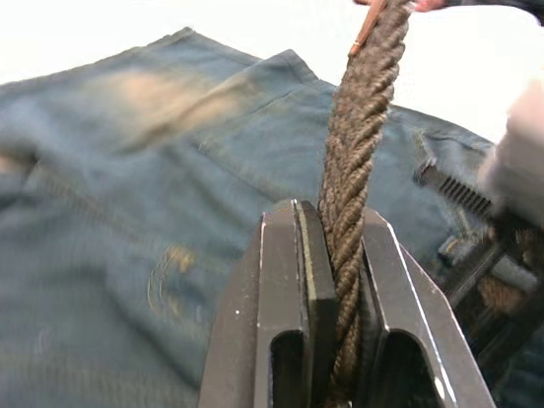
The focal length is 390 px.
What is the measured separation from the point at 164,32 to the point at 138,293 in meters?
0.423

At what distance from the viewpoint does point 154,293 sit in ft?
0.674

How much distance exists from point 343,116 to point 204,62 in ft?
1.337

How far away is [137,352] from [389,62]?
0.174 m

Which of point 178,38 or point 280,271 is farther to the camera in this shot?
point 178,38

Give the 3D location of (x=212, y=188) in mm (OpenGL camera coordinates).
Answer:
(-42, 11, -275)

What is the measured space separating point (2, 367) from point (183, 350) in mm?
84

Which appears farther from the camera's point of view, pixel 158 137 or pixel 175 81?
pixel 175 81

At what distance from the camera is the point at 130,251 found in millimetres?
228

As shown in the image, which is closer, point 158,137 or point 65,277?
point 65,277

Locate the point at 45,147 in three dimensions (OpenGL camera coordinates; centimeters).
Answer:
(-17.1, 4.3, -29.8)

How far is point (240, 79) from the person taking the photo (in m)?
0.395

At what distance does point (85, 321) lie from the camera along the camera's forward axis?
0.654 feet

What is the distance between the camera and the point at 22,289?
212mm

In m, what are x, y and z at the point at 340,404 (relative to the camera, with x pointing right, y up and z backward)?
(0.012, -0.034, -0.065)

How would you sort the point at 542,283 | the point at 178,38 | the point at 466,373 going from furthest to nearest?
1. the point at 178,38
2. the point at 542,283
3. the point at 466,373

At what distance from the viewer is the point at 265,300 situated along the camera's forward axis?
0.060m

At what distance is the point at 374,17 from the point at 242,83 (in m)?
0.329

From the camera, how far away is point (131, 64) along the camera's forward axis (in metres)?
0.439

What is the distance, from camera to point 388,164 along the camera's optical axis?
0.307 metres

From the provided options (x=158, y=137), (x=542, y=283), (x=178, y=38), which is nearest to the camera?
(x=542, y=283)

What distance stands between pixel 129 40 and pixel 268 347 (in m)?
0.525

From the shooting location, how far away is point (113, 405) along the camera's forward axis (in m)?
0.170
